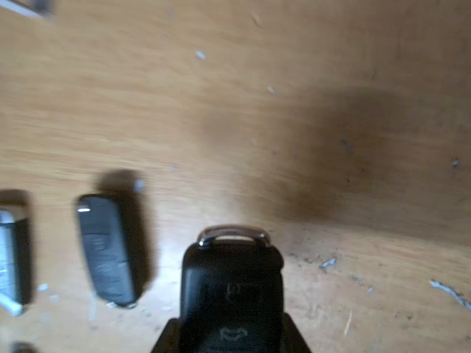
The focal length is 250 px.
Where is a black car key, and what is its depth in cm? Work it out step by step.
Position in the image: (251, 322)
Endpoints: (180, 319), (281, 319)
Span in the image = 281 − 180 = 101 px
Actual span ≈ 2.8 cm
Depth = focal length × actual span / span in the image = 250 × 2.8 / 101 = 6.9 cm
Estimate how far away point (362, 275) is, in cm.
12.4
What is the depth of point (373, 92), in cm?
10.7
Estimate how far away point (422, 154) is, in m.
0.11
